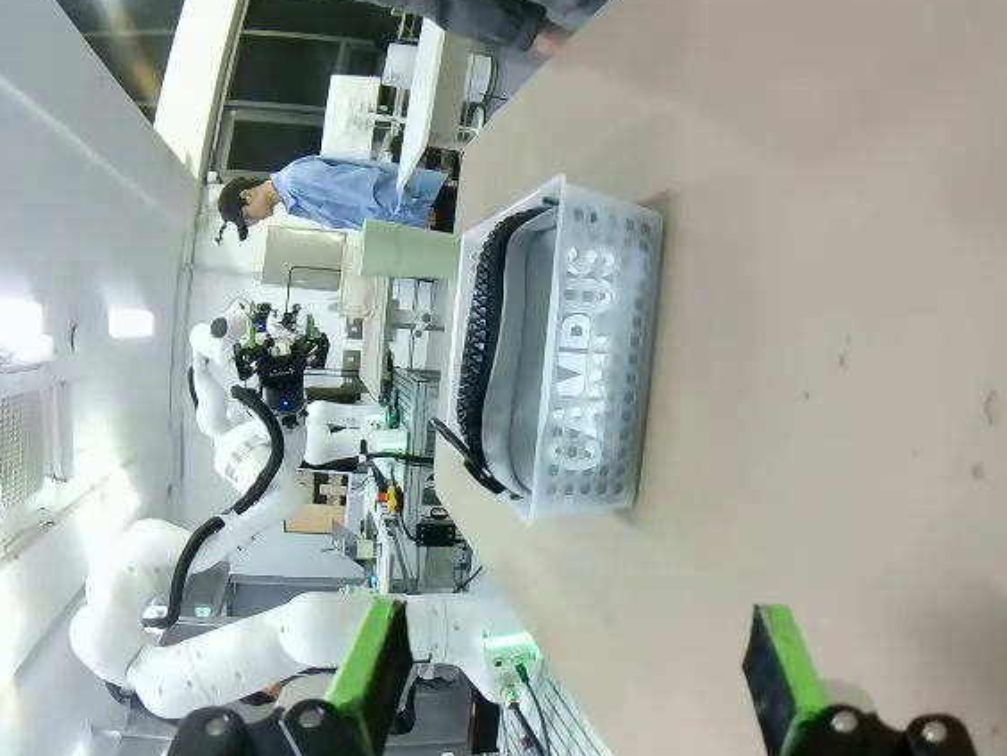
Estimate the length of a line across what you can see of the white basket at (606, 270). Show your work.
True span ≈ 19.8 cm
Edges: (534, 517), (567, 183)
Span in the image = √((567 − 534)² + (517 − 183)²) = 336 px
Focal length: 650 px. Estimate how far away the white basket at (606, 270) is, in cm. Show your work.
Depth = focal length × true span / span in the image = 650 × 19.8 / 336 = 38.3 cm
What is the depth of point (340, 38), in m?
3.92
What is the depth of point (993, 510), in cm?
17.7
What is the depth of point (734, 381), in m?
0.34
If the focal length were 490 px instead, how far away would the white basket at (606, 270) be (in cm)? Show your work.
Depth = focal length × true span / span in the image = 490 × 19.8 / 336 = 28.9 cm
